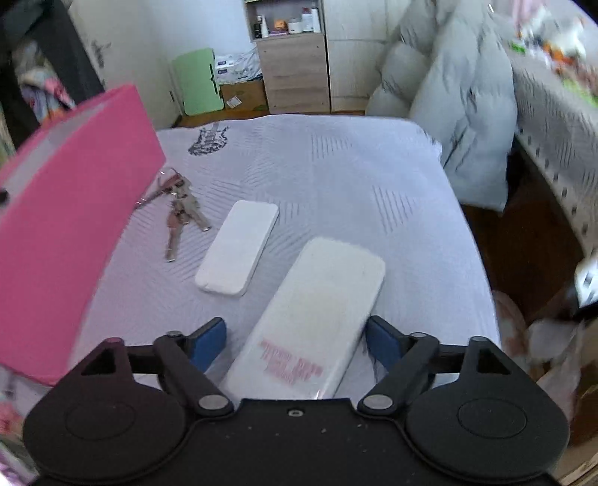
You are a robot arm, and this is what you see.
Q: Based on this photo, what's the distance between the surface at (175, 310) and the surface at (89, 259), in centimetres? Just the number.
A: 9.7
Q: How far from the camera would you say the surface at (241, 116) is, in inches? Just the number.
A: 74.8
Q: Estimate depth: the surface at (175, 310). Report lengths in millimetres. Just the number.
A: 179
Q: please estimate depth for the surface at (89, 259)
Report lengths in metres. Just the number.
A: 0.188
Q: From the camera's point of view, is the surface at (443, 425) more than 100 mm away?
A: no
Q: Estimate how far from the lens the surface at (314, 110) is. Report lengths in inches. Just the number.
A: 71.3
